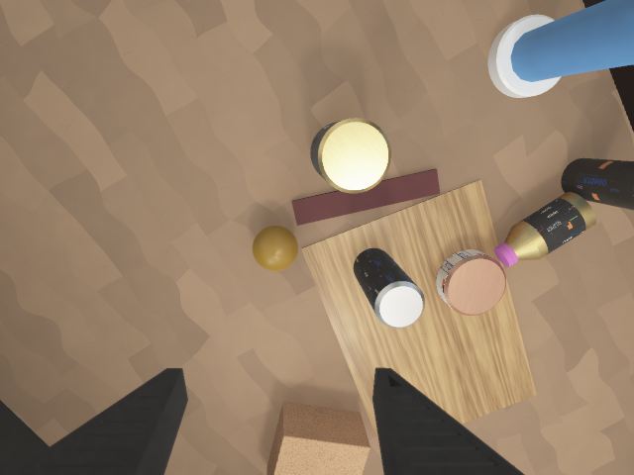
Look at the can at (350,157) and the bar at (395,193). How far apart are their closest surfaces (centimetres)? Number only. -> 0.9
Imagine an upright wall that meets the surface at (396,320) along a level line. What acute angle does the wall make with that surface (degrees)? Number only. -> 90
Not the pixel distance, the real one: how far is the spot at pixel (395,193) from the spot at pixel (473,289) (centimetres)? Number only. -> 16.1
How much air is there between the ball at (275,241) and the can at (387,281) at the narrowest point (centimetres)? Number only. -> 7.9
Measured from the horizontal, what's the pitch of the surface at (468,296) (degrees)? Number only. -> 0
